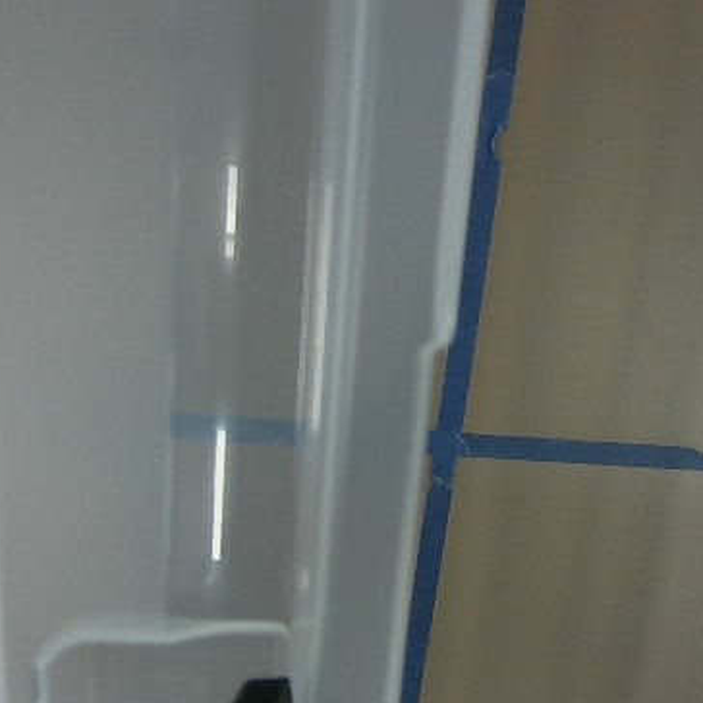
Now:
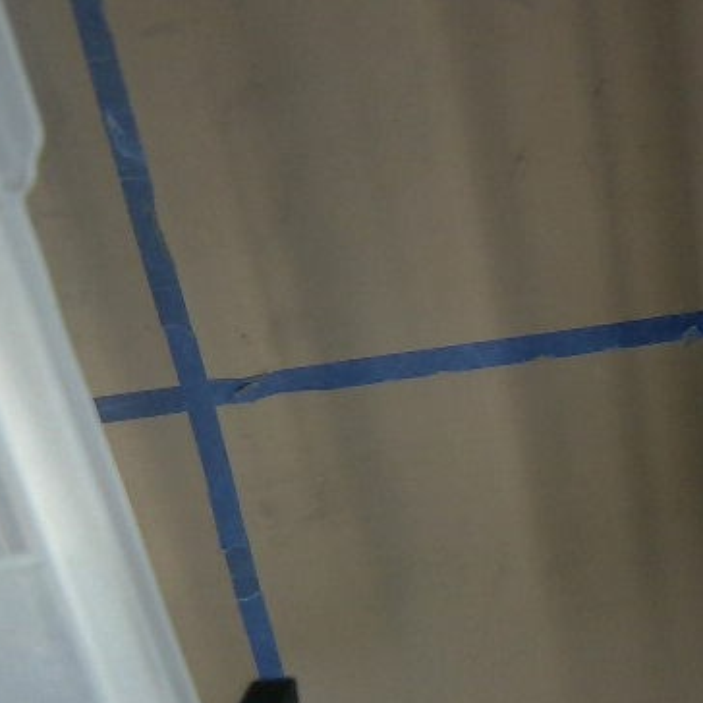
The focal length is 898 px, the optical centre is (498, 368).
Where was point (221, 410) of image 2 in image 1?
out of view
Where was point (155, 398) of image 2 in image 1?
out of view
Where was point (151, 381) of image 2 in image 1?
out of view
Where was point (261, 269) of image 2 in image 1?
out of view
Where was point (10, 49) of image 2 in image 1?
out of view
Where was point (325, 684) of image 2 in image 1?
out of view
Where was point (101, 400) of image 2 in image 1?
out of view
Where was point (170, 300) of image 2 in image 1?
out of view
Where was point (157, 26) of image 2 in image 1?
out of view
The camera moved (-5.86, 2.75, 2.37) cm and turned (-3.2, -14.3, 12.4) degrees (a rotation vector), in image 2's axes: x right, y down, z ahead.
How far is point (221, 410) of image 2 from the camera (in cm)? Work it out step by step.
In image 1: out of view, so can't triangulate
Estimated depth ≈ 31.8 cm
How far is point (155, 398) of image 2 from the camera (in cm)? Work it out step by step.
In image 1: out of view, so can't triangulate
Estimated depth ≈ 31.5 cm
